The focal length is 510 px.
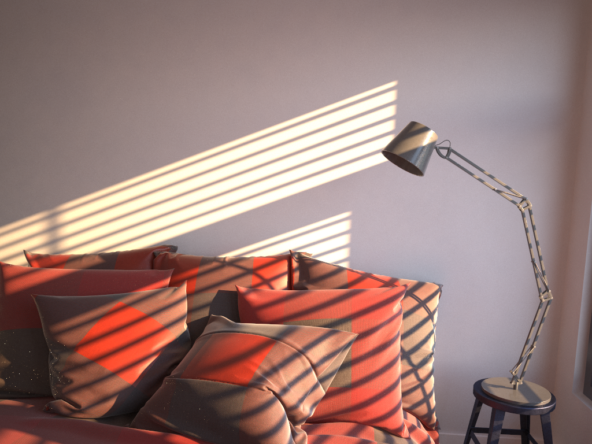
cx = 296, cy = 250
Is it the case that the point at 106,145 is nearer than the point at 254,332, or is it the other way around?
the point at 254,332

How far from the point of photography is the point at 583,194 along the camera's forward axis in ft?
7.85

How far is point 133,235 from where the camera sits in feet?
8.87

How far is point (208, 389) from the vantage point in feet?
5.46

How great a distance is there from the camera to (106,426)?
1.68 metres

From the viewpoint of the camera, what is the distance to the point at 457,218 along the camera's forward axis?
8.37 feet

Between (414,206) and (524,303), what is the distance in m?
0.74

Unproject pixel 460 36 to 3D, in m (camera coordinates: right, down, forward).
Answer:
(0.78, -1.02, 2.44)

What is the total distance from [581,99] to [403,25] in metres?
0.92

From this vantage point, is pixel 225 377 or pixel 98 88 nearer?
pixel 225 377

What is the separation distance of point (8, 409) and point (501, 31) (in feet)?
8.61

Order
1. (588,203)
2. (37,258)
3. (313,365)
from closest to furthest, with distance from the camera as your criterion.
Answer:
(313,365) < (588,203) < (37,258)

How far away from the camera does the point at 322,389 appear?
6.01 feet

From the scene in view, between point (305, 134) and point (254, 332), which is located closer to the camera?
point (254, 332)

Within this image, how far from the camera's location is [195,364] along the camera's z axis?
1.78 meters

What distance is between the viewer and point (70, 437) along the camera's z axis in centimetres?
163

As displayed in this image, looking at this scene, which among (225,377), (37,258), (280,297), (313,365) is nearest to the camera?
(225,377)

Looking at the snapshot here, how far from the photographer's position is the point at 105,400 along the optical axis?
5.95ft

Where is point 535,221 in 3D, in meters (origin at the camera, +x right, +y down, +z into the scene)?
(1.18, -0.14, 2.52)

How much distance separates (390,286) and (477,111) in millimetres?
957

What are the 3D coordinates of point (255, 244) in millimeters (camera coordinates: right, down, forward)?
(-211, -28, 2655)

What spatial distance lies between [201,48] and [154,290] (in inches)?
48.7

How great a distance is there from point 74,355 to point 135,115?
131cm
